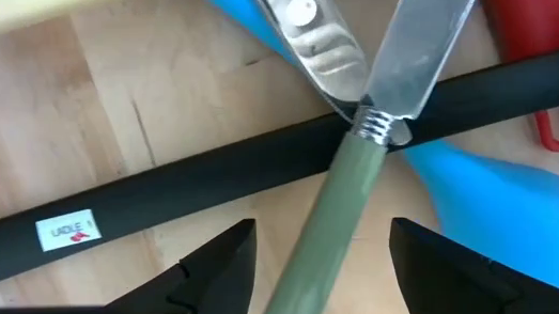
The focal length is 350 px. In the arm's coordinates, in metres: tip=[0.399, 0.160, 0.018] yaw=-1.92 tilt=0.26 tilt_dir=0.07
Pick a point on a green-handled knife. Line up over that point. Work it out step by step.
Green-handled knife: at (322, 218)
Where the gripper would land: (331, 236)
Error right in the picture: about -0.003 m
Error up in the picture: about 0.008 m
Picture right, in the arm's axes = (cos(yaw), sin(yaw)) = (cos(-1.92), sin(-1.92)) = (-0.342, -0.940)
Picture up, in the arm's axes = (-sin(yaw), cos(yaw)) = (0.940, -0.342)
Move = error right * picture right + error up * picture up = -0.003 * (-0.342, -0.940) + 0.008 * (0.940, -0.342) = (0.009, 0.000) m
New position = tip + move = (0.399, 0.160) + (0.009, 0.000) = (0.408, 0.160) m
Distance to move = sqrt(0.009^2 + 0.000^2) = 0.009 m
Already lined up (within 0.02 m)? 0.009 < 0.02, so yes
